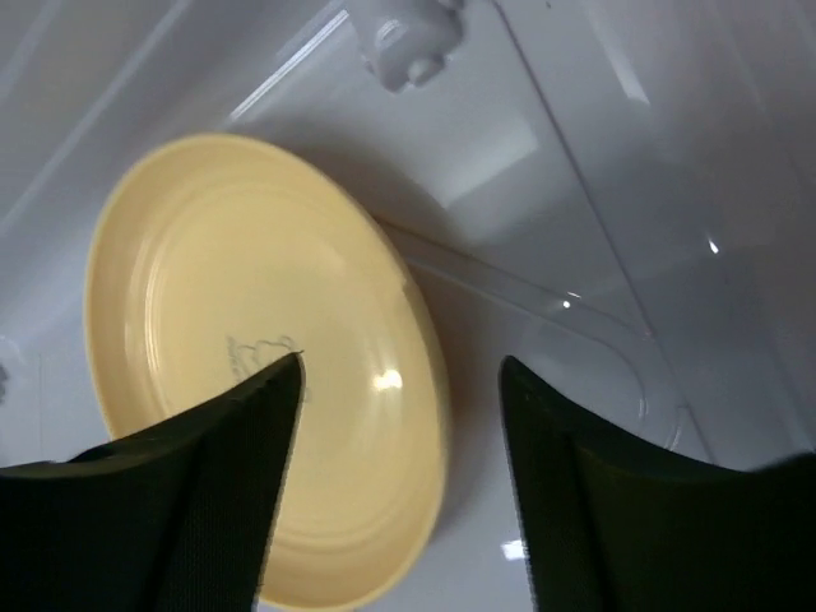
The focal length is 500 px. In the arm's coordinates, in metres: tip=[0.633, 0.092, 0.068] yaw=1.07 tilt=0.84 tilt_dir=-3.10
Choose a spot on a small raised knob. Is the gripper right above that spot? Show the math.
Small raised knob: pixel (411, 43)
Where the gripper would land: (422, 355)
Offset right in the image ≈ -0.014 m
Offset up in the image ≈ 0.100 m
Image right, in the arm's axes = (cos(yaw), sin(yaw)) = (cos(1.07), sin(1.07)) = (0.480, 0.877)
Image up, in the arm's axes = (-sin(yaw), cos(yaw)) = (-0.877, 0.480)
Move = offset right * image right + offset up * image up = -0.014 * (0.480, 0.877) + 0.100 * (-0.877, 0.480) = (-0.094, 0.036) m
Target = tip + move = (0.633, 0.092) + (-0.094, 0.036) = (0.539, 0.128) m
Distance to move = sqrt((-0.094)^2 + 0.036^2) = 0.101 m
Lined up (within 0.02 m)? 0.101 >= 0.02, so no
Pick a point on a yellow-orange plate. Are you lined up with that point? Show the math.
Yellow-orange plate: pixel (256, 346)
Where the gripper would land: (422, 355)
Offset right in the image ≈ -0.089 m
Offset up in the image ≈ -0.012 m
Image right, in the arm's axes = (cos(yaw), sin(yaw)) = (cos(1.07), sin(1.07)) = (0.480, 0.877)
Image up, in the arm's axes = (-sin(yaw), cos(yaw)) = (-0.877, 0.480)
Move = offset right * image right + offset up * image up = -0.089 * (0.480, 0.877) + (-0.012) * (-0.877, 0.480) = (-0.032, -0.084) m
Target = tip + move = (0.633, 0.092) + (-0.032, -0.084) = (0.601, 0.008) m
Distance to move = sqrt((-0.032)^2 + (-0.084)^2) = 0.090 m
Lined up (within 0.02 m)? 0.090 >= 0.02, so no
